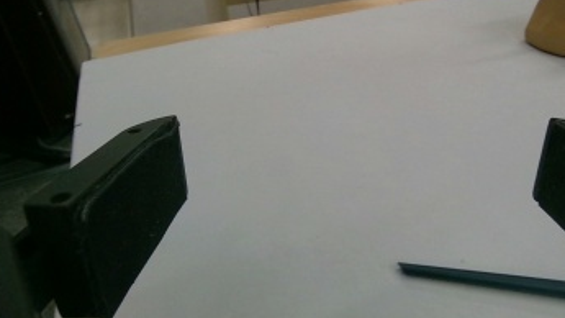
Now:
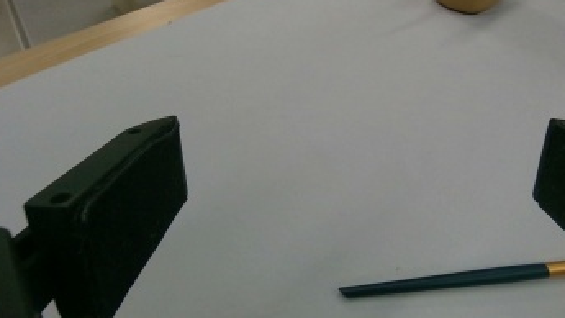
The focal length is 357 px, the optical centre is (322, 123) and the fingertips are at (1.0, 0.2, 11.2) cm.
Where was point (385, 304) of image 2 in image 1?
[447, 291]
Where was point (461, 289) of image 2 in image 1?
[534, 296]
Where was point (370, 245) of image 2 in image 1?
[435, 233]
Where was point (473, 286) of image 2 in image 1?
[549, 296]
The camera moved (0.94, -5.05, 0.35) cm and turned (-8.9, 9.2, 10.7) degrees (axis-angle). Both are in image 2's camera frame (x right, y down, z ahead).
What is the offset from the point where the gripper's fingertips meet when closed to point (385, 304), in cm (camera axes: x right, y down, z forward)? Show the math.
Same point in image 1: (447, 291)
Lens distortion: small
Corrected for the turn = (447, 291) rotated by (8.9, -9.2, -10.7) degrees = (402, 204)
Disparity in y = 204 - 304 = -100 px
Pixels from centre = 204 - 123 = 81 px
Depth = (focal length * move down - pixels from centre * move ahead) / disparity = (357 * (-5.05) - 81 * 0.35) / (-100) = (-1802.85 - 28.35) / (-100) = -1831.2 / (-100) = 18.3 cm
Right of the camera = (x - centre x) * depth / focal length = (385 - 322) * 18.3 / 357 = 3.2 cm
Down from the camera = (y - centre y) * depth / focal length = (304 - 123) * 18.3 / 357 = 9.3 cm
Offset = (right, down, depth) - fingertips = (3.2, 9.3, 18.3) - (1.0, 0.2, 11.2) = (2.2, 9.1, 7.1) cm
Between the fingers? no
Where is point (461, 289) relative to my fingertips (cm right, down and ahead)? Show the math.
Same point in image 1: (534, 296)
Lens distortion: small
Corrected for the turn = (534, 296) rotated by (8.9, -9.2, -10.7) degrees = (474, 190)
Disparity in y = 190 - 289 = -99 px
Pixels from centre = 190 - 123 = 67 px
Depth = (focal length * move down - pixels from centre * move ahead) / disparity = (357 * (-5.05) - 67 * 0.35) / (-99) = (-1802.85 - 23.45) / (-99) = -1826.3 / (-99) = 18.4 cm
Right of the camera = (x - centre x) * depth / focal length = (461 - 322) * 18.4 / 357 = 7.2 cm
Down from the camera = (y - centre y) * depth / focal length = (289 - 123) * 18.4 / 357 = 8.6 cm
Offset = (right, down, depth) - fingertips = (7.2, 8.6, 18.4) - (1.0, 0.2, 11.2) = (6.2, 8.4, 7.2) cm
Between the fingers? no
